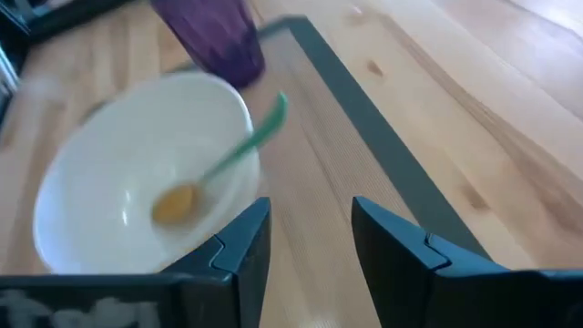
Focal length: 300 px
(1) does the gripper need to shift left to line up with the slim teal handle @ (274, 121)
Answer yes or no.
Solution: yes
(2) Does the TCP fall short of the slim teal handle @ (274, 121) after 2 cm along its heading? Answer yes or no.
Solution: yes
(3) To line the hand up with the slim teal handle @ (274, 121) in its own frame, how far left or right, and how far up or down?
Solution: 1.8 cm left / 2.3 cm up
